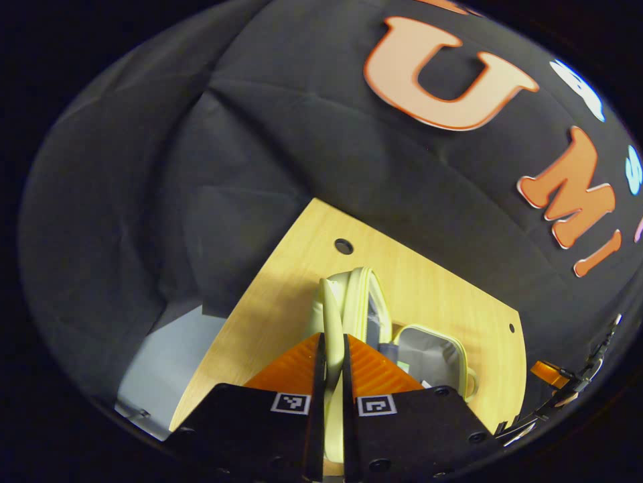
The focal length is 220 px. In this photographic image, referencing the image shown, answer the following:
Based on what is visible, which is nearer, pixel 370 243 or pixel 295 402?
pixel 295 402

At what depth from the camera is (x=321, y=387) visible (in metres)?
0.077

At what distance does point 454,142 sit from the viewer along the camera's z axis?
1.168 feet

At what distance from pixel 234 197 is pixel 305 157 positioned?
26.6 cm

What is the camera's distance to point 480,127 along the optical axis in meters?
0.290

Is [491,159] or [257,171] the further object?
[257,171]

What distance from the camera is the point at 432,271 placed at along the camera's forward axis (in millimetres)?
650

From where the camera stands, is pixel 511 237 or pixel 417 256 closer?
pixel 511 237

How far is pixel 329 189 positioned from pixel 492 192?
1.488 feet

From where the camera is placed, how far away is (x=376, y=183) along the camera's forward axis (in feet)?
1.729

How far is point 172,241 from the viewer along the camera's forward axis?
62.1 centimetres

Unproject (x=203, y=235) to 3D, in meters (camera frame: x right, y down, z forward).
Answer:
(-0.420, -0.024, 0.678)

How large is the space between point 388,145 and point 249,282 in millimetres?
796

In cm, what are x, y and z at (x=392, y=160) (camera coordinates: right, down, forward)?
(16.7, -22.0, 45.8)

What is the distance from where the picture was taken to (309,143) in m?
0.500

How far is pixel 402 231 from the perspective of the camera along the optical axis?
621mm

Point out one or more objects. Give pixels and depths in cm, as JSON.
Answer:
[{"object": "square black-and-white marker", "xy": [375, 405], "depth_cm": 5.8}]

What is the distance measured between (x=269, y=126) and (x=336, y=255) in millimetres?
425
